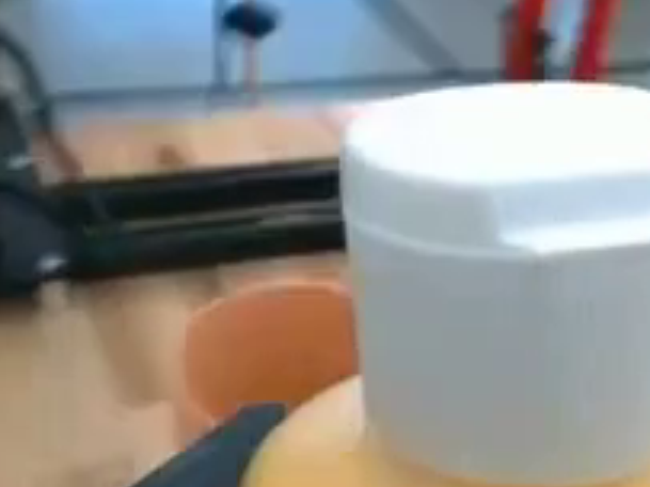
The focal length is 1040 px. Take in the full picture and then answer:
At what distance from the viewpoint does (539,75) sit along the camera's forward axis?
0.44 metres

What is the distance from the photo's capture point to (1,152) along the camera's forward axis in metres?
0.57

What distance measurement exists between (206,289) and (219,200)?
2.76 inches

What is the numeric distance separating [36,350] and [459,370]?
45.1 cm

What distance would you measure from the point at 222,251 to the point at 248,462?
1.569 ft

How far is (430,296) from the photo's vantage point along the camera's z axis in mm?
70

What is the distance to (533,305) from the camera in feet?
0.22

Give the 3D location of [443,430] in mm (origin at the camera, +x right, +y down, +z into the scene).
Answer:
(8, 13, 72)

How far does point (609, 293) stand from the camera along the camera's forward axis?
0.219 feet

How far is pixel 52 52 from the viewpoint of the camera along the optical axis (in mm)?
2848

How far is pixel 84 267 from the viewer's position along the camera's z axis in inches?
21.25

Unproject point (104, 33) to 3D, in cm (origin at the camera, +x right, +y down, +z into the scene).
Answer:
(-60.1, -57.6, 300.4)

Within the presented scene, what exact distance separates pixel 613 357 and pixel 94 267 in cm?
49.2

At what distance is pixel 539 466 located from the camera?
0.07 metres

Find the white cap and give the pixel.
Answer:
(533, 264)

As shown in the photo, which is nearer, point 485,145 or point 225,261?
point 485,145
